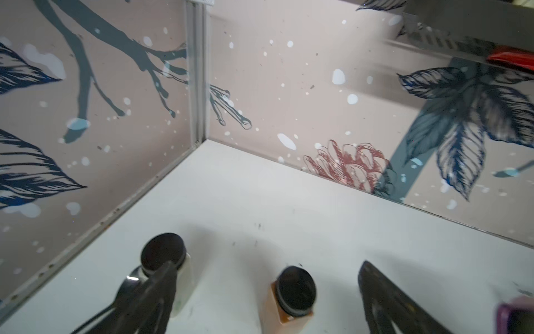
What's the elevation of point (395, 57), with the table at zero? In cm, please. roughly 29.6 cm
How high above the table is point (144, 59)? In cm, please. roughly 20.5 cm
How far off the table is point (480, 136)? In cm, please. roughly 19.6 cm
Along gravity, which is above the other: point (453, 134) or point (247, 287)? point (453, 134)
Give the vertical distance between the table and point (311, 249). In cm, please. roughly 0.0 cm
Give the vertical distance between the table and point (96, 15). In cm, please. roughly 26.5 cm
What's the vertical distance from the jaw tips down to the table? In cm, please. roughly 21.4 cm
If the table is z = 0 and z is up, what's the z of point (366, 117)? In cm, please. roughly 16.6 cm
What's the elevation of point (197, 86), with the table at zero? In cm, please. roughly 13.3 cm
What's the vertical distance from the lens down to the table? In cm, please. roughly 30.8 cm
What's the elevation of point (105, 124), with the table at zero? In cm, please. roughly 12.0 cm
